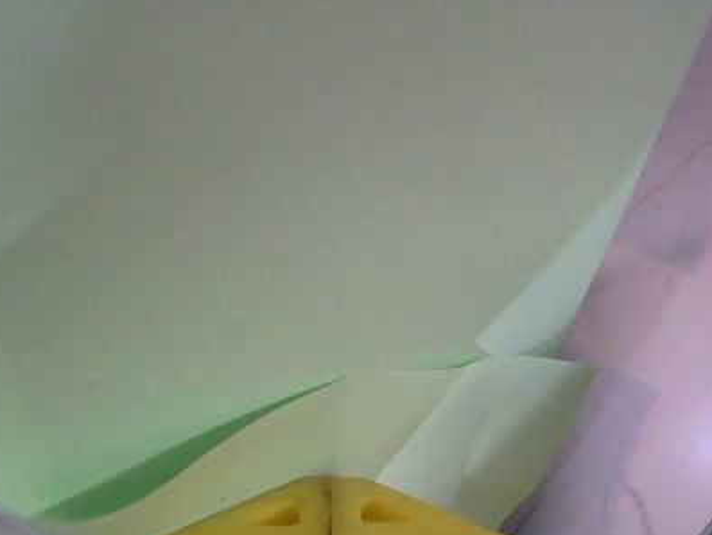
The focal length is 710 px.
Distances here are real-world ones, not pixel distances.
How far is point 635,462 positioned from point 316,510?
6.77 inches

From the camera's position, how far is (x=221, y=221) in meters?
0.063

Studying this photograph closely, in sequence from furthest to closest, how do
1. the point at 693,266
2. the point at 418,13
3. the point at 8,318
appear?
the point at 693,266 → the point at 418,13 → the point at 8,318

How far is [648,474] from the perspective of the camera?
0.800 ft

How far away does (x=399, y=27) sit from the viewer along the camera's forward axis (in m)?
0.071

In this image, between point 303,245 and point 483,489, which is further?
point 483,489

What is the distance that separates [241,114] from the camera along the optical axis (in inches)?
2.37

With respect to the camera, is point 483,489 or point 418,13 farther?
point 483,489

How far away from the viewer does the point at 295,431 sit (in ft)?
0.272

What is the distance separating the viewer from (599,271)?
14.1 cm

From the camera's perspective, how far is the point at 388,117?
0.075 meters

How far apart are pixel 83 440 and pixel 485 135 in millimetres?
59

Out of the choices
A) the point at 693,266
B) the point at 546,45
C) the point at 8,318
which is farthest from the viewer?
the point at 693,266

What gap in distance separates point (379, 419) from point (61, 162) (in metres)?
0.059

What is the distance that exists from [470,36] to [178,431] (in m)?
0.054

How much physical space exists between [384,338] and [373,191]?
21 mm

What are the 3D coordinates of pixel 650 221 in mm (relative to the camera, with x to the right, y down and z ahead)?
(62, -10, 152)

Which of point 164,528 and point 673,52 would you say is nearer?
point 164,528

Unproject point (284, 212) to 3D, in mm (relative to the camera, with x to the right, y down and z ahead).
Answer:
(-7, -5, 69)

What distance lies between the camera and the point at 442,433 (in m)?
0.111

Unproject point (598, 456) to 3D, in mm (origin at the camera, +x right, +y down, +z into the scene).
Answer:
(63, 49, 189)

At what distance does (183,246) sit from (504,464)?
94 millimetres

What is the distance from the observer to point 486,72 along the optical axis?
8.6 cm
